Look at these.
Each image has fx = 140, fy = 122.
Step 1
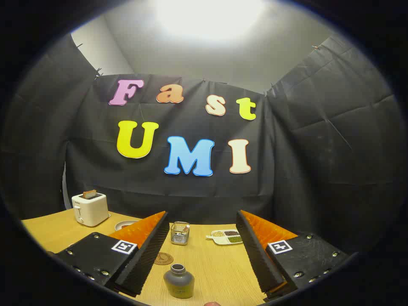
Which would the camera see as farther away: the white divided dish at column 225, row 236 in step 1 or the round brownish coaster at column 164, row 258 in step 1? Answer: the white divided dish
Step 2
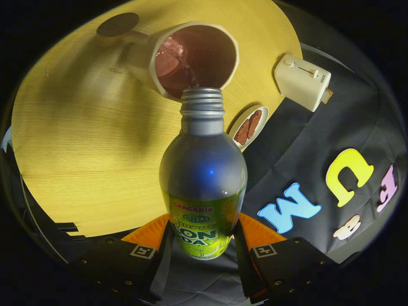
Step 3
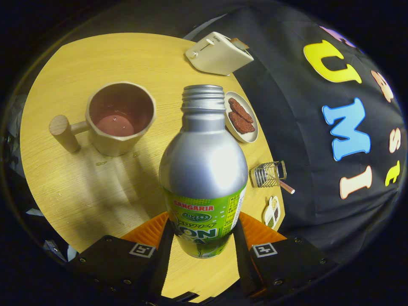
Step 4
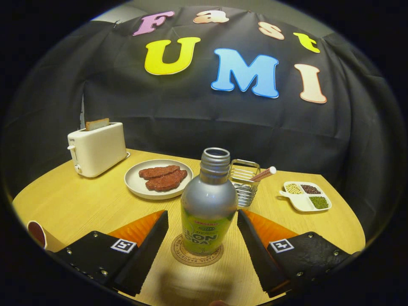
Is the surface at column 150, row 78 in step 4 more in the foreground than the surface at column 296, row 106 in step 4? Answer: no
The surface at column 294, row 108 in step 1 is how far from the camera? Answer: 74.8 centimetres
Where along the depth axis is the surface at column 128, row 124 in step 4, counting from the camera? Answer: 73.3 centimetres
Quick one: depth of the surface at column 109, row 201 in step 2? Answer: 27.0 centimetres
